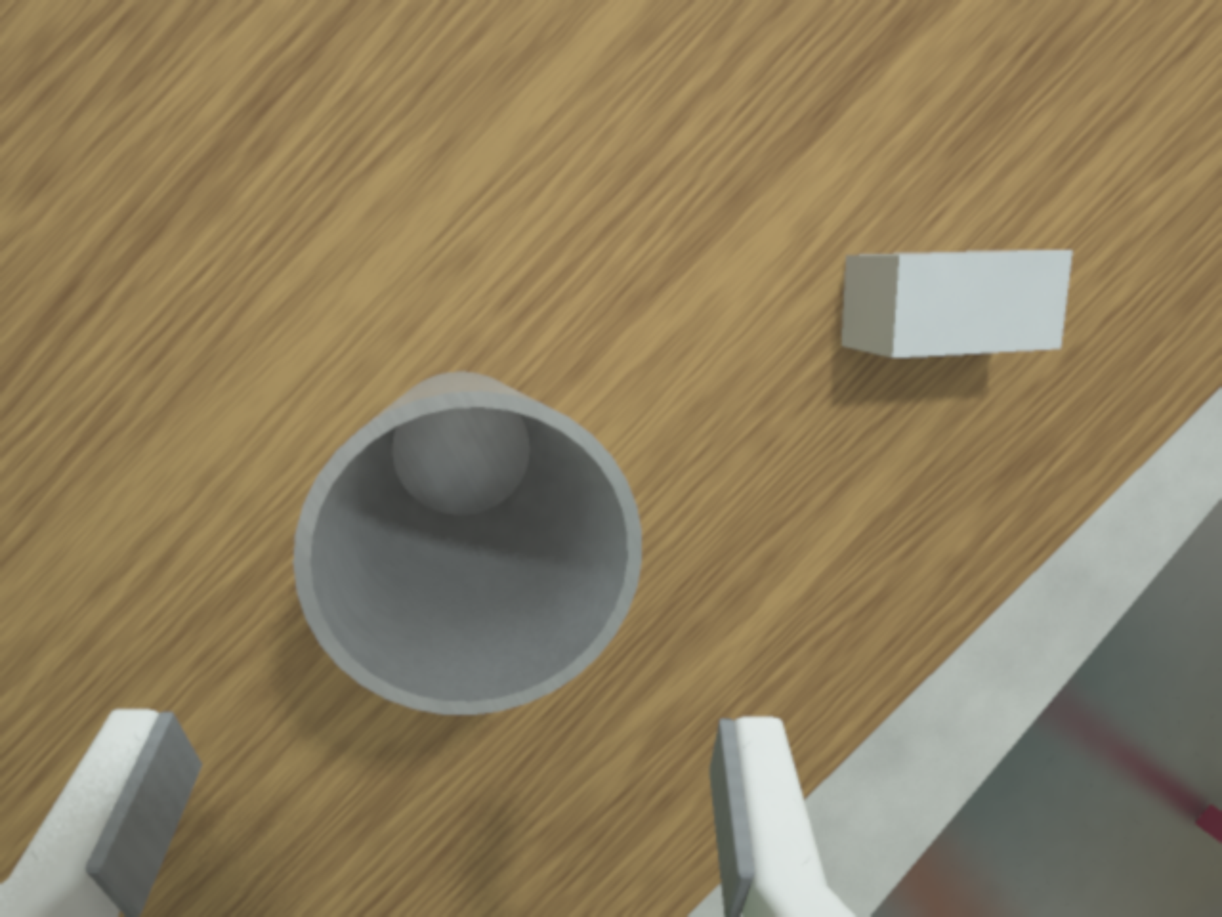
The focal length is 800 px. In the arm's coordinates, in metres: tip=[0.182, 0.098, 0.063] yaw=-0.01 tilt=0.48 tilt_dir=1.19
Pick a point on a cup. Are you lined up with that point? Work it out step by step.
Cup: pixel (466, 549)
Where the gripper would land: (445, 499)
Gap right in the picture ≈ 0.006 m
Gap up in the picture ≈ -0.008 m
Picture right, in the arm's axes = (cos(yaw), sin(yaw)) = (cos(-0.01), sin(-0.01)) = (1.000, -0.010)
Picture up, in the arm's axes = (-sin(yaw), cos(yaw)) = (0.010, 1.000)
Move = gap right · picture right + gap up · picture up = 0.006 · (1.000, -0.010) + (-0.008) · (0.010, 1.000) = (0.006, -0.008) m
Goal = tip + move = (0.182, 0.098) + (0.006, -0.008) = (0.188, 0.090) m
Length of the move = √(0.006² + (-0.008)²) = 0.010 m
Lined up (within 0.02 m)? 0.010 < 0.02, so yes
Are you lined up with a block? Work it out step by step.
Block: pixel (955, 302)
Where the gripper would land: (445, 499)
Gap right in the picture ≈ 0.148 m
Gap up in the picture ≈ 0.063 m
Picture right, in the arm's axes = (cos(yaw), sin(yaw)) = (cos(-0.01), sin(-0.01)) = (1.000, -0.010)
Picture up, in the arm's axes = (-sin(yaw), cos(yaw)) = (0.010, 1.000)
Move = gap right · picture right + gap up · picture up = 0.148 · (1.000, -0.010) + 0.063 · (0.010, 1.000) = (0.149, 0.062) m
Goal = tip + move = (0.182, 0.098) + (0.149, 0.062) = (0.331, 0.160) m
Length of the move = √(0.149² + 0.062²) = 0.161 m
Lined up (within 0.02 m)? 0.161 ≥ 0.02, so no
